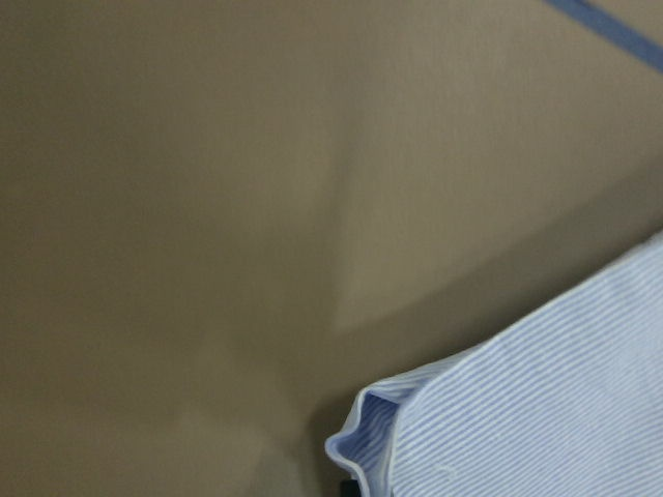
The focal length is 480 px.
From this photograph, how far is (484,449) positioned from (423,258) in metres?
0.071

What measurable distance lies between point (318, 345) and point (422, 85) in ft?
0.328

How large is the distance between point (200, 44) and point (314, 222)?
6.8 cm

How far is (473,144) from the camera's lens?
0.590 ft

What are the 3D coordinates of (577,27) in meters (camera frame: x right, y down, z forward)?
(0.096, -0.088, 0.188)

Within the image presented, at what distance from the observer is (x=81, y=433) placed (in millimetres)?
152

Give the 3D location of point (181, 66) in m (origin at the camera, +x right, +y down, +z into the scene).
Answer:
(-0.047, -0.058, 0.152)

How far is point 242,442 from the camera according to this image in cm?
16.6

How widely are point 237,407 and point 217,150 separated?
8.7 centimetres

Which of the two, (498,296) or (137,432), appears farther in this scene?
(498,296)

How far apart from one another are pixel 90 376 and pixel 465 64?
16.7 cm

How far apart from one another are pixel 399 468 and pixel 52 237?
0.132 meters

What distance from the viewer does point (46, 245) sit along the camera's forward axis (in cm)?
14.6

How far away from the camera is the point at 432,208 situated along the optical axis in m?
0.177

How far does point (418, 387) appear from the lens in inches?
6.36

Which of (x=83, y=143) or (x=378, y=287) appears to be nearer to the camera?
(x=83, y=143)

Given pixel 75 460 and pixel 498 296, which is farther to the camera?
pixel 498 296

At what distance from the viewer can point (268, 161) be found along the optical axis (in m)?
0.161

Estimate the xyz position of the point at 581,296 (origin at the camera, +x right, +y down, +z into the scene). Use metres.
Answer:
(0.094, 0.017, 0.182)

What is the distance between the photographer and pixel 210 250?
15.9 cm

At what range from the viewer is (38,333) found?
5.80 inches
